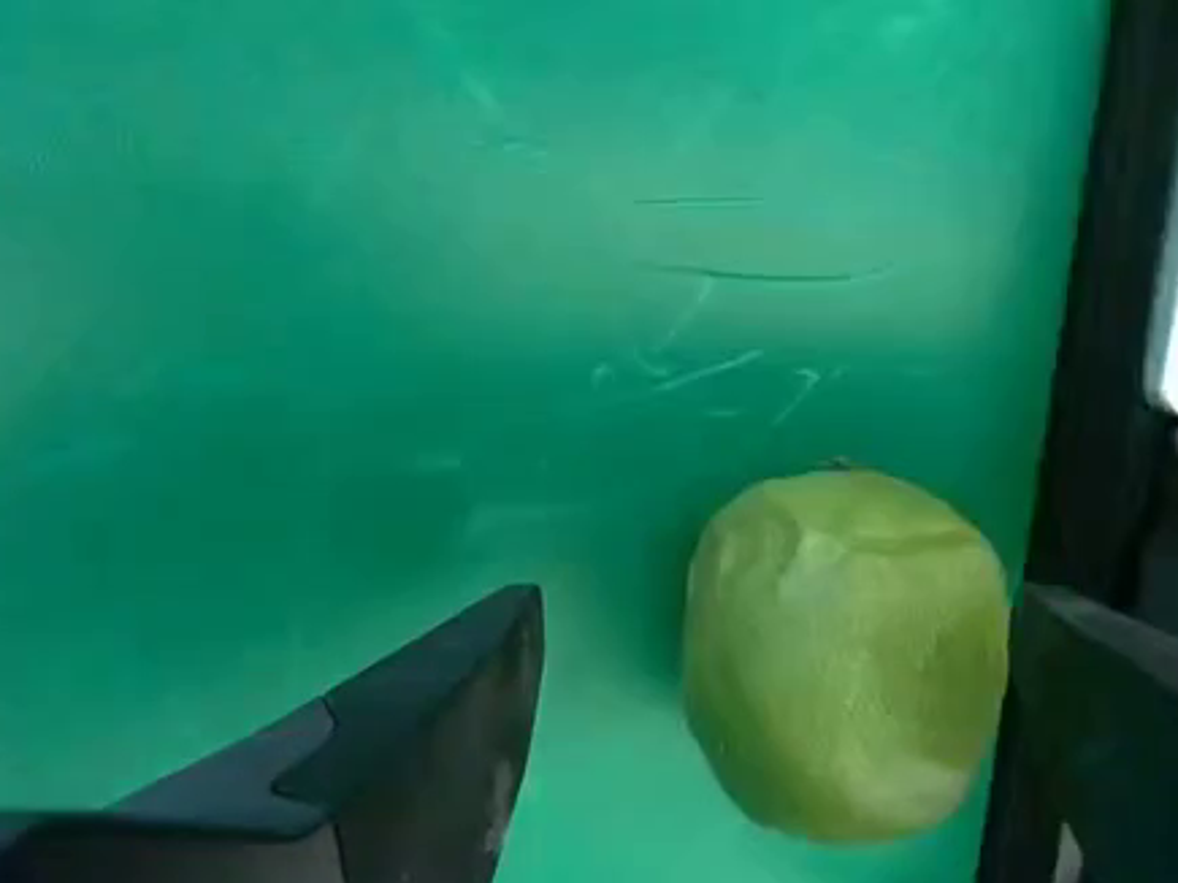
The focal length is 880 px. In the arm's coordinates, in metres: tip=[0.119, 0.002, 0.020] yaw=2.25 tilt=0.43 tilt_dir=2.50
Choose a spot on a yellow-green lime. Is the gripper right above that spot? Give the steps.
Yellow-green lime: at (843, 651)
Going straight down, the gripper lands at: (779, 619)
Gap right in the picture: about 0.006 m
Gap up in the picture: about -0.004 m
Picture right, in the arm's axes = (cos(yaw), sin(yaw)) = (cos(2.25), sin(2.25)) = (-0.628, 0.778)
Picture up, in the arm's axes = (-sin(yaw), cos(yaw)) = (-0.778, -0.628)
Move = gap right * picture right + gap up * picture up = 0.006 * (-0.628, 0.778) + (-0.004) * (-0.778, -0.628) = (-0.001, 0.007) m
Goal = tip + move = (0.119, 0.002) + (-0.001, 0.007) = (0.118, 0.009) m
Length of the move = sqrt((-0.001)^2 + 0.007^2) = 0.007 m
Lined up (within 0.02 m)? 0.007 < 0.02, so yes
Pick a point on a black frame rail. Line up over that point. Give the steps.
Black frame rail: at (1127, 407)
Going straight down, the gripper lands at: (779, 619)
Gap right in the picture: about 0.088 m
Gap up in the picture: about 0.018 m
Picture right, in the arm's axes = (cos(yaw), sin(yaw)) = (cos(2.25), sin(2.25)) = (-0.628, 0.778)
Picture up, in the arm's axes = (-sin(yaw), cos(yaw)) = (-0.778, -0.628)
Move = gap right * picture right + gap up * picture up = 0.088 * (-0.628, 0.778) + 0.018 * (-0.778, -0.628) = (-0.069, 0.057) m
Goal = tip + move = (0.119, 0.002) + (-0.069, 0.057) = (0.050, 0.059) m
Length of the move = sqrt((-0.069)^2 + 0.057^2) = 0.089 m
Lined up already (within 0.02 m)? 0.089 >= 0.02, so no
